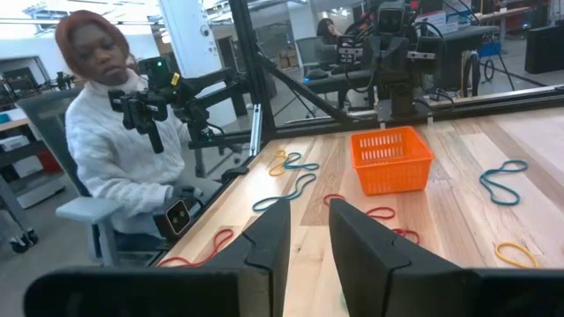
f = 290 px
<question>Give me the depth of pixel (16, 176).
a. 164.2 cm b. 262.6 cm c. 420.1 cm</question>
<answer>b.</answer>
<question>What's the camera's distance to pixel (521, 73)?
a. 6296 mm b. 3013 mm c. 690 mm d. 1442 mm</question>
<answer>b.</answer>
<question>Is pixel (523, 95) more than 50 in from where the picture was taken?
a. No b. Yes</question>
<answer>a.</answer>
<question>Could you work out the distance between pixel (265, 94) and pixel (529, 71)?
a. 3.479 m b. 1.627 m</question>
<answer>a.</answer>
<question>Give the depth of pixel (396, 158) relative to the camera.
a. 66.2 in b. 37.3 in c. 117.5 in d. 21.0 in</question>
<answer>d.</answer>
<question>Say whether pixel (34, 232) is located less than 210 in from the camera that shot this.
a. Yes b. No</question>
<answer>a.</answer>
